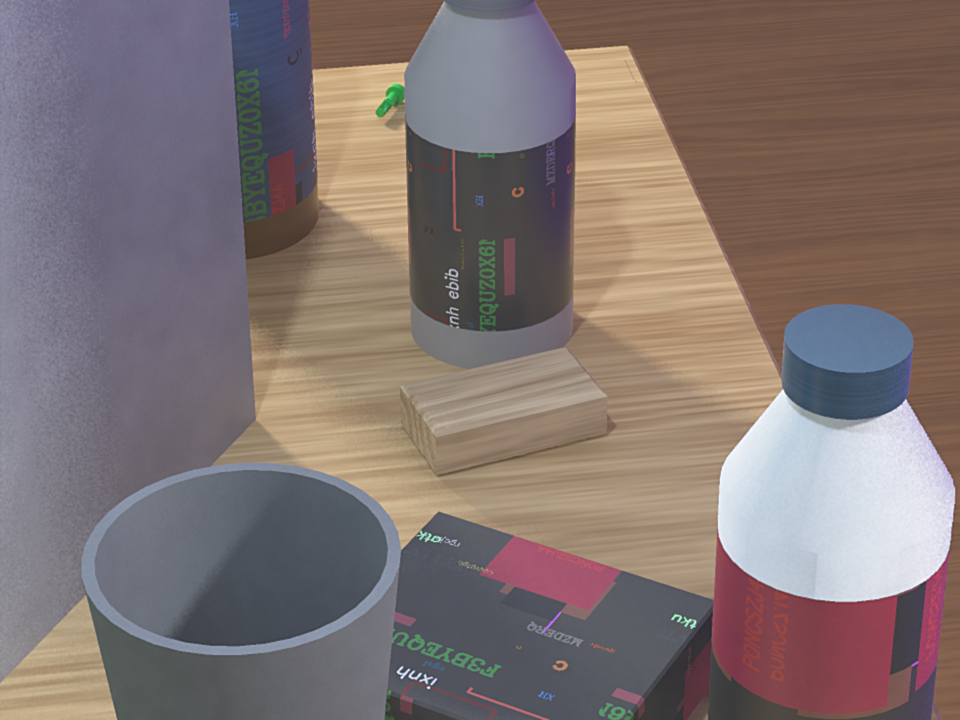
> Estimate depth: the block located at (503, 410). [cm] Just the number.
81.2
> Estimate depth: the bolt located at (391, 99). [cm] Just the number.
101.3
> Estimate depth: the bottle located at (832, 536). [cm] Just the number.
61.8
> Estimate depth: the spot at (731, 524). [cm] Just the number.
63.5
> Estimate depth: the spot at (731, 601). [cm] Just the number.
64.5
